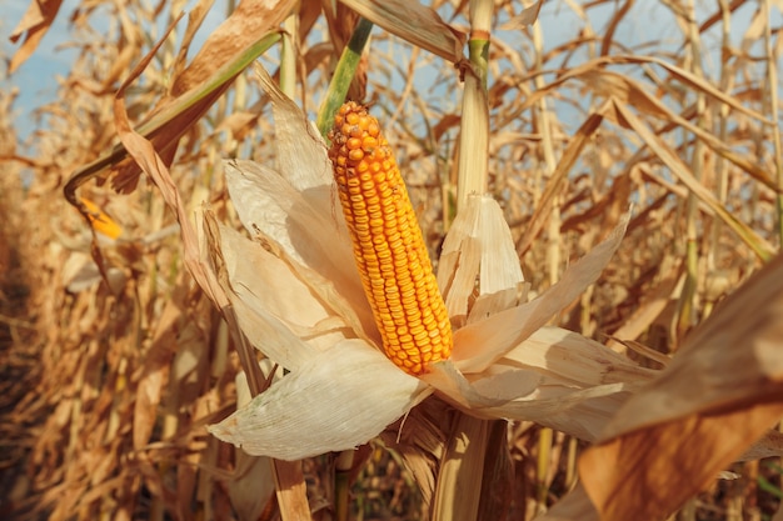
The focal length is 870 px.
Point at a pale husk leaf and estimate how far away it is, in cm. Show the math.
Position in the image: (325, 405)
Edge pixels: (220, 437), (415, 377)
Span in the image = √((415 − 220)² + (437 − 377)²) = 204 px
Real span ≈ 12.5 cm
Distance = focal length × real span ÷ span in the image = 870 × 12.5 ÷ 204 = 53.3 cm
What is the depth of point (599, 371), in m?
0.560
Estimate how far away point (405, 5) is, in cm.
67.1
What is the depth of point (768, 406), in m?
0.361
